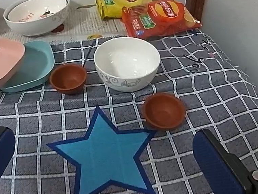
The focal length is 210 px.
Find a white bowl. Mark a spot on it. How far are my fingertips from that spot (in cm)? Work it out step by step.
Where the fingertips would meet: at (105, 127), depth ≈ 12.9 cm
White bowl: at (126, 63), depth ≈ 42.5 cm
Forward = object depth - fingertip depth = 42.5 - 12.9 = 29.6 cm
Right of the fingertips ≈ 4.5 cm
Down from the fingertips ≈ -4.9 cm
Straight-line distance = √(forward² + right² + down²) = √(29.6² + 4.5² + (-4.9)²) = 30.3 cm
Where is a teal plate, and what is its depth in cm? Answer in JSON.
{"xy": [32, 69], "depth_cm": 45.6}
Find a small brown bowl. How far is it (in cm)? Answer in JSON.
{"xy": [68, 77], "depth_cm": 41.4}
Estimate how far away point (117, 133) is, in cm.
33.1
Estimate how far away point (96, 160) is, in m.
0.30
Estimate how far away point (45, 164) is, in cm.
29.1
